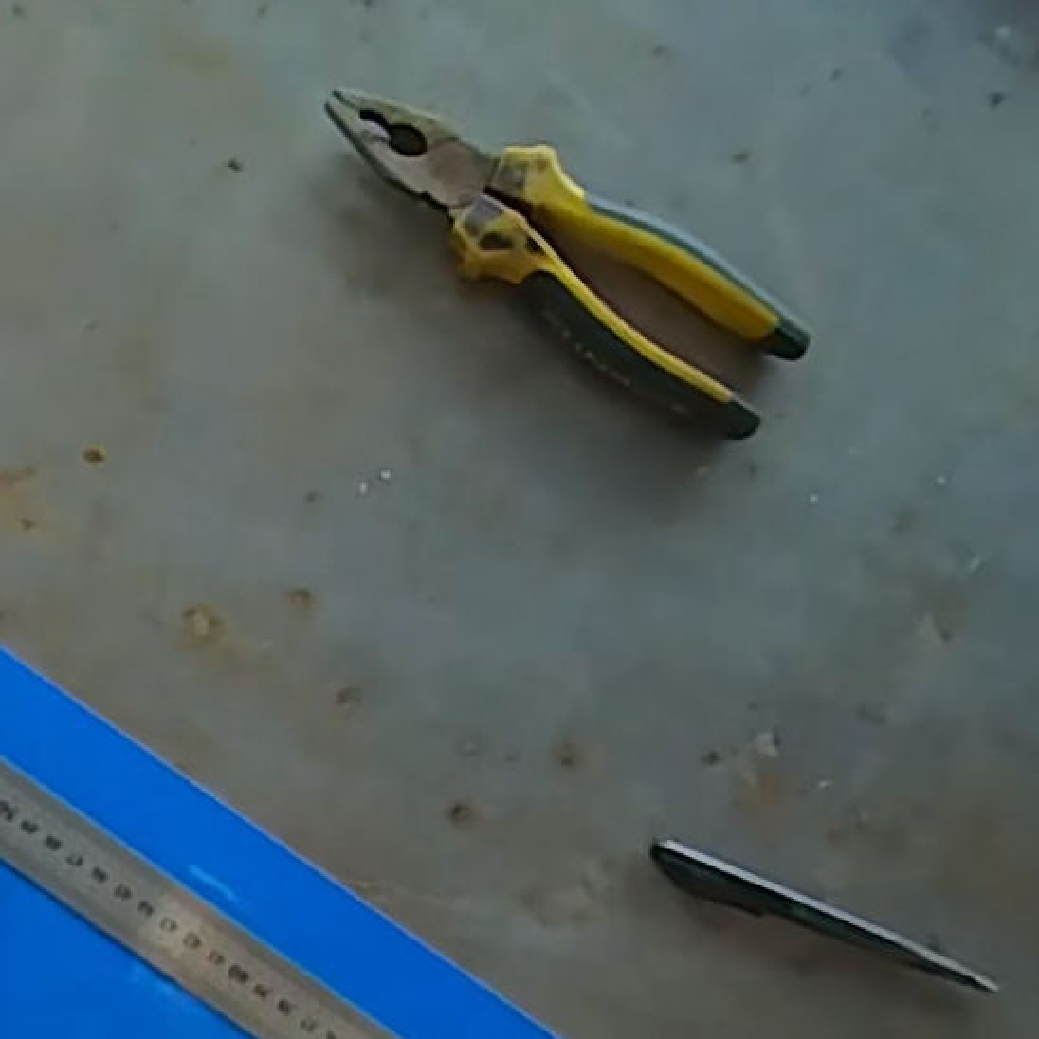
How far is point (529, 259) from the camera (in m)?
0.444
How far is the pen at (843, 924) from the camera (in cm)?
44.9
